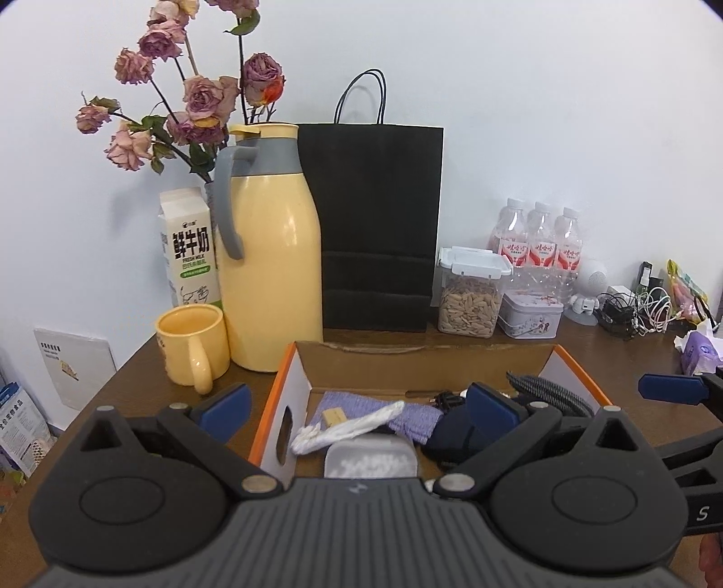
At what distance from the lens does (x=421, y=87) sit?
50.7cm

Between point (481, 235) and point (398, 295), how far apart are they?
0.219 metres

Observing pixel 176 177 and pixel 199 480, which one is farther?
pixel 176 177

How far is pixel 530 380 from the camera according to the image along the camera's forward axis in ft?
0.771

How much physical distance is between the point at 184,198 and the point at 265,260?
0.211 m

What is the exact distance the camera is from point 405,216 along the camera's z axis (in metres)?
0.491

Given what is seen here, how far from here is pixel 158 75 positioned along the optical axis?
489 millimetres

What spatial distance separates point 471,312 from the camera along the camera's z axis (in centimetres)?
52.2

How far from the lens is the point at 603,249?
0.599m

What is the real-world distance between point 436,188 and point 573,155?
1.140 feet

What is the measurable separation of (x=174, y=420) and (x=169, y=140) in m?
0.534

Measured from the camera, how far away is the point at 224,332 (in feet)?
1.369

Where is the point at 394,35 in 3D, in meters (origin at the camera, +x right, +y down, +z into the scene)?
(0.063, -0.481, 0.467)

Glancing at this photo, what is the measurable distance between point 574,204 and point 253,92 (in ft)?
2.020

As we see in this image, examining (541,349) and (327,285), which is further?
(327,285)

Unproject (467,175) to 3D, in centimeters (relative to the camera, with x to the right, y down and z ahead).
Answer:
(19.8, -23.3, 56.6)

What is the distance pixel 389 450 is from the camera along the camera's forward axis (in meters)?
0.223

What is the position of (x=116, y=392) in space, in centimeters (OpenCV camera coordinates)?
(-32.6, 12.0, 35.5)

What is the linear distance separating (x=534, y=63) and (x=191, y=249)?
705 millimetres

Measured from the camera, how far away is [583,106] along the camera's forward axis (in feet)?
1.595

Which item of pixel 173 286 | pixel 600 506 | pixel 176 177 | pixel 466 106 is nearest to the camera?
pixel 600 506

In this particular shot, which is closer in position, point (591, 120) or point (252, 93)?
point (252, 93)

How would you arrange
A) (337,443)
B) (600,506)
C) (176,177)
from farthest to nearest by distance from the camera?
(176,177), (337,443), (600,506)
